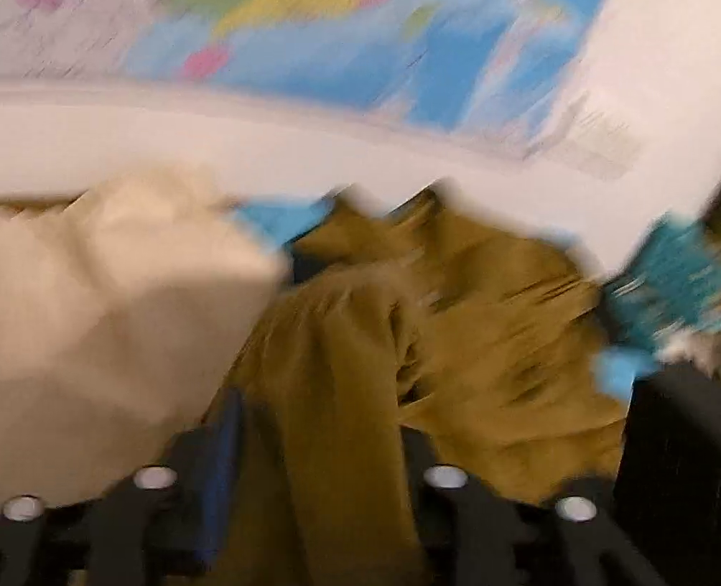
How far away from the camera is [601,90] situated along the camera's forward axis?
1.650ft

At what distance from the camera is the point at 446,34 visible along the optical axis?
1.192 ft

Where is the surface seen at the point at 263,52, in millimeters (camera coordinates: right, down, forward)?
(-72, -193, 312)

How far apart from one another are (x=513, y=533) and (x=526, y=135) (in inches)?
21.37

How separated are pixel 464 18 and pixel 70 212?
38.0 cm

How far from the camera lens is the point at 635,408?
0.18 meters

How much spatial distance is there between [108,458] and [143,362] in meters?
0.06

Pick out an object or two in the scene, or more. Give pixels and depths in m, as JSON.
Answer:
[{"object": "mustard-brown garment", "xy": [499, 308], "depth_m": 0.434}, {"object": "cream garment", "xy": [11, 337], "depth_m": 0.188}]

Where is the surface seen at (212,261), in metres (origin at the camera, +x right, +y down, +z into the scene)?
(-0.096, -0.021, 0.280)

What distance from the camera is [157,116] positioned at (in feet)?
1.03

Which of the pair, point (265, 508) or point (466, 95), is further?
point (466, 95)

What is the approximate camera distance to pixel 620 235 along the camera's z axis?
847mm

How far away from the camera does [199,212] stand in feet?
1.01

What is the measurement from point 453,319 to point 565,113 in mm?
343

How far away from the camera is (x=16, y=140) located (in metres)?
0.26

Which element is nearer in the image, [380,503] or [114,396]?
[380,503]

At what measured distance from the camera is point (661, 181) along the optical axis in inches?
29.98

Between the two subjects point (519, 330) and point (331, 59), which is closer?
point (331, 59)
